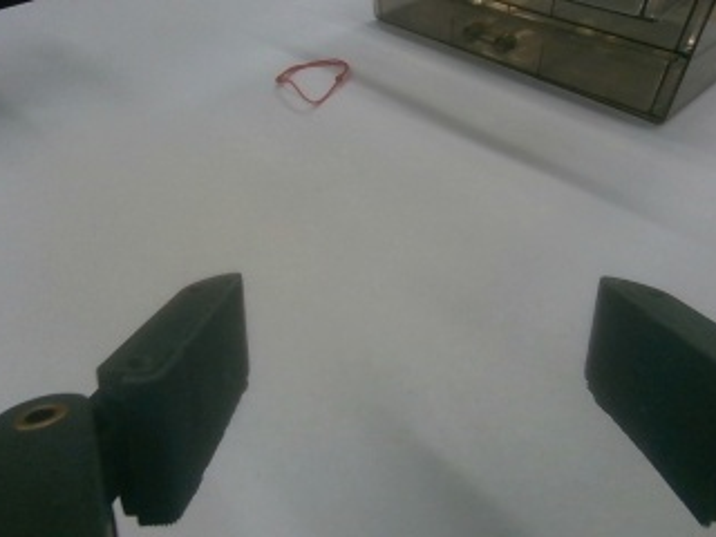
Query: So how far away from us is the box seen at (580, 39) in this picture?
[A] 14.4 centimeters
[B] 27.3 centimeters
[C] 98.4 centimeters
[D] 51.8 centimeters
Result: [B] 27.3 centimeters
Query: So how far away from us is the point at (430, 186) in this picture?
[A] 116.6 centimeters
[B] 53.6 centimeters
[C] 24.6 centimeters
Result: [C] 24.6 centimeters
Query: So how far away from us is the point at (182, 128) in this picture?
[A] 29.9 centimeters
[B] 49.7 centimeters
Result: [A] 29.9 centimeters
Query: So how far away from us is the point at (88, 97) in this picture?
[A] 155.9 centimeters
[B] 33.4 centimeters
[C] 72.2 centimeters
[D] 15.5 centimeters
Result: [B] 33.4 centimeters
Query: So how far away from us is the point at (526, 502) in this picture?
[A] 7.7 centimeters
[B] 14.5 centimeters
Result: [B] 14.5 centimeters
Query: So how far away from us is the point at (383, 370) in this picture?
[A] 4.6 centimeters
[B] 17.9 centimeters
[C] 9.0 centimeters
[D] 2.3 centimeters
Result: [B] 17.9 centimeters
